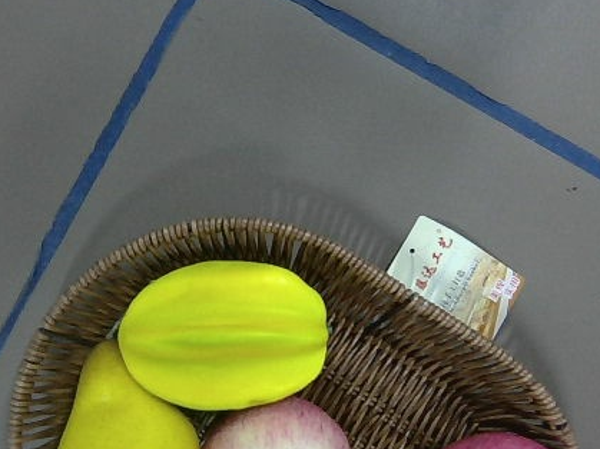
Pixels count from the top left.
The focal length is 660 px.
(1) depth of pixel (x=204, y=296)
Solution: About 31.7 cm.
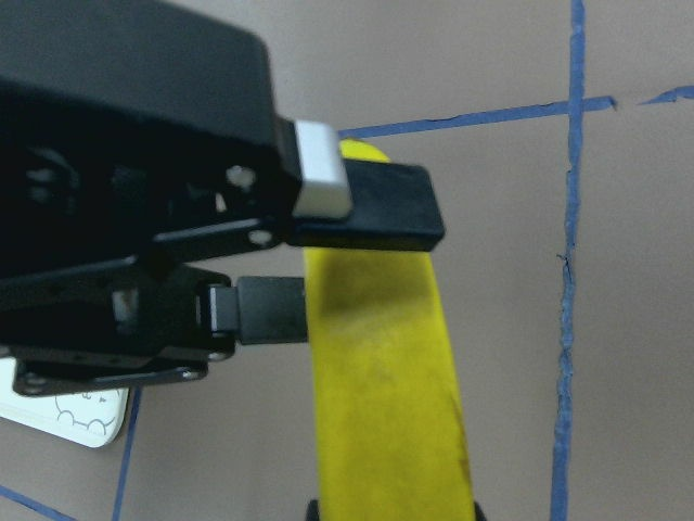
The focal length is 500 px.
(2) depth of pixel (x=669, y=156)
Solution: About 32.1 cm.
